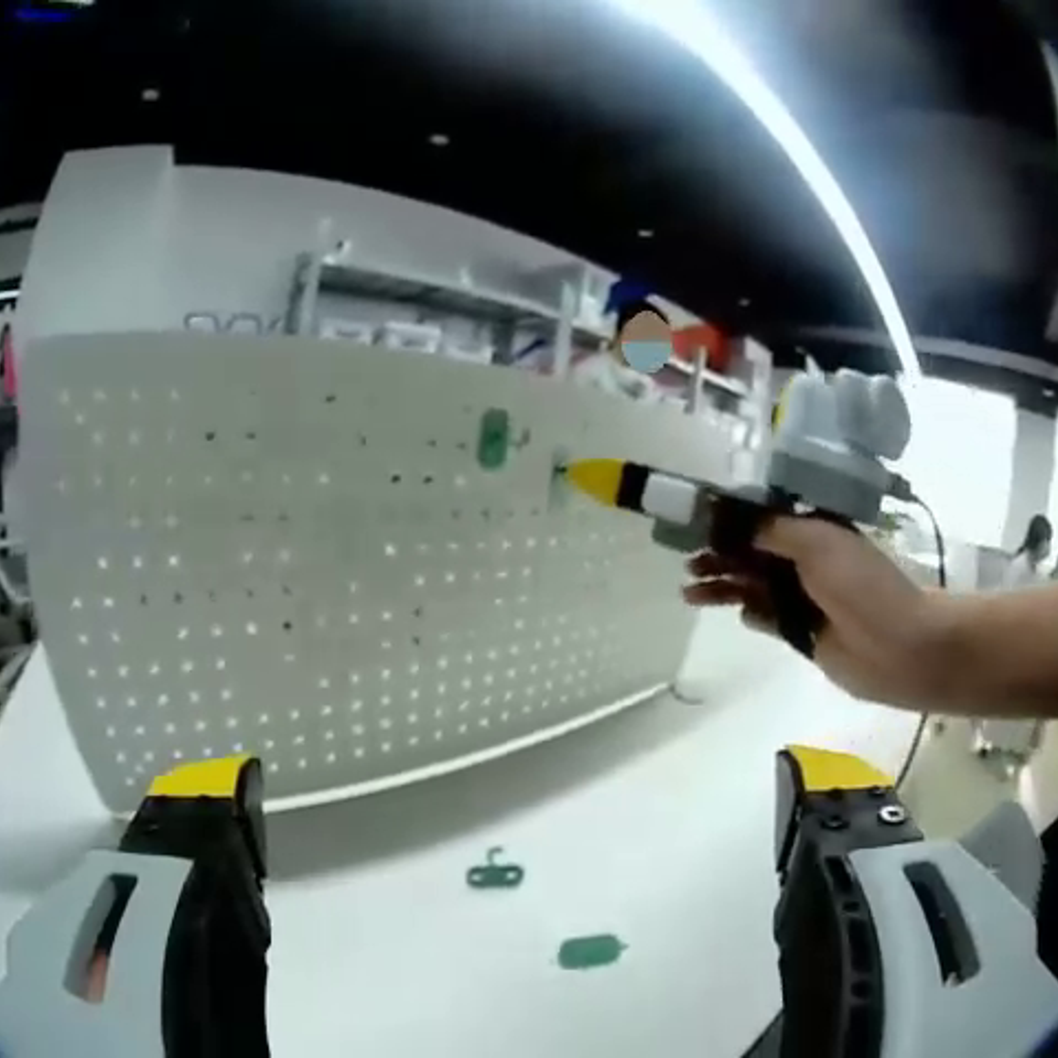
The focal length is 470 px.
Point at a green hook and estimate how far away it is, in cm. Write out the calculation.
Location: (492, 441)
Opposite edges: (494, 408), (494, 470)
Span in pixels = 470 − 408 = 62 px
Physical span ≈ 4.8 cm
Distance from the camera = focal length × physical span / span in pixels = 470 × 4.8 / 62 = 36.4 cm
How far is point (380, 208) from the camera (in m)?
2.34
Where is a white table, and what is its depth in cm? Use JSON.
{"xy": [684, 816], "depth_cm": 37.9}
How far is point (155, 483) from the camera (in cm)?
22.3
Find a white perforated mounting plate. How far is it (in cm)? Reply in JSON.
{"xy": [311, 576], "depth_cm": 30.1}
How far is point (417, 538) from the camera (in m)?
0.34
